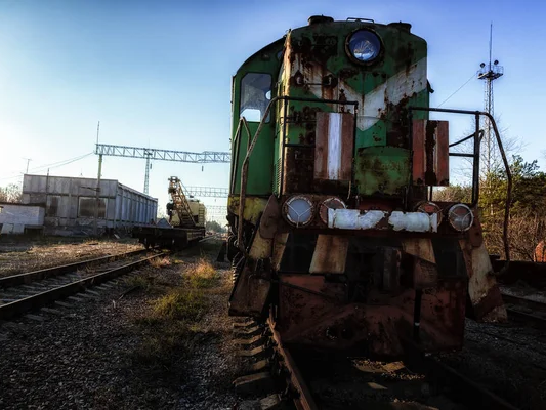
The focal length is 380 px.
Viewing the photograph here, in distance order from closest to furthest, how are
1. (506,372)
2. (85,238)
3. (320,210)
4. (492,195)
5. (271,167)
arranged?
(320,210)
(506,372)
(271,167)
(492,195)
(85,238)

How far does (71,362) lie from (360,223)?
123 inches

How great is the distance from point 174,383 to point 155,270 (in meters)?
8.12

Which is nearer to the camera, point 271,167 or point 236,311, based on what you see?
point 236,311

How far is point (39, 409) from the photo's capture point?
2.82m

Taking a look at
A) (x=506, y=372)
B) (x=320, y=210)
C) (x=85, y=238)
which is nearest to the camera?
(x=320, y=210)

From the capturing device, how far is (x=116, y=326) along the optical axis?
16.9 feet

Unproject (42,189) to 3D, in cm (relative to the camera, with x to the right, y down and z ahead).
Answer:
(-1656, -114, 2728)

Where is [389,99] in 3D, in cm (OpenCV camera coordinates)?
(134, -121, 445)

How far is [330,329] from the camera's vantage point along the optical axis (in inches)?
127

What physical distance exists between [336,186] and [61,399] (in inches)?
124

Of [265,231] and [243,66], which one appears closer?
[265,231]

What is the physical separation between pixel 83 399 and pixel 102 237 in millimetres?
26131

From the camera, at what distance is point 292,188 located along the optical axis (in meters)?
4.24

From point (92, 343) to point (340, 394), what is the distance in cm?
292

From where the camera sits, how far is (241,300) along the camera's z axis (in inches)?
130

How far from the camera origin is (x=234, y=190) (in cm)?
481

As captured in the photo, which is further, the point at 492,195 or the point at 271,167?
the point at 492,195

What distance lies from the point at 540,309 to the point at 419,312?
16.8ft

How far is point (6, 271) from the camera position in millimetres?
9168

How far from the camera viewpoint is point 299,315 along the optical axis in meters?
3.25

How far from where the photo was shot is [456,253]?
135 inches

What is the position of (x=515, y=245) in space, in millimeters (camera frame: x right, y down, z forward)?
(8845, 1474, 14199)
